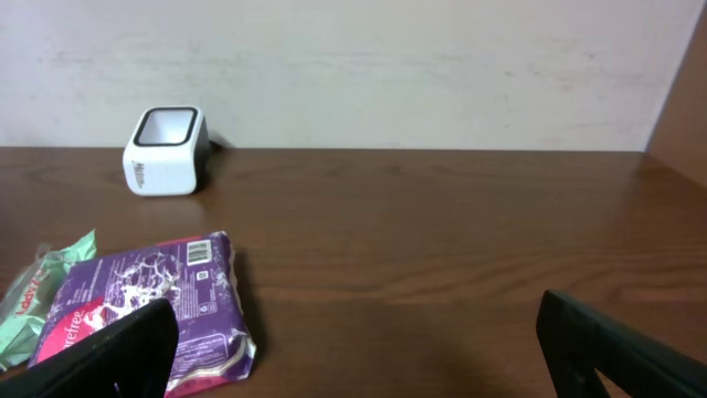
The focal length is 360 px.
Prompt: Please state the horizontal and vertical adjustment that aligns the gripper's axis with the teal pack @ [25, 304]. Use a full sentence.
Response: To center the teal pack @ [25, 304] on the tool axis, the gripper moves 23.1 cm to the left and 10.3 cm down.

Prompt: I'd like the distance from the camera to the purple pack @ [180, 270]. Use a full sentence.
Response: The photo places the purple pack @ [180, 270] at a depth of 26.6 cm.

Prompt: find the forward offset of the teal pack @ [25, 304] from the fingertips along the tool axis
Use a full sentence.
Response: Only counting the approach direction, the teal pack @ [25, 304] is forward of the fingertip plane by 12.4 cm.

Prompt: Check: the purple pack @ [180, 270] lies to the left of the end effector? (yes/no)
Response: yes

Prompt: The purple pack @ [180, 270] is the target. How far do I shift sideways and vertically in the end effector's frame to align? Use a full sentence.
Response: The in-plane displacement from the gripper axis to the purple pack @ [180, 270] amounts to 12.8 cm to the left and 8.9 cm down.

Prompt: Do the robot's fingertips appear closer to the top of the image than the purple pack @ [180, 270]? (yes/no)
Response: No.

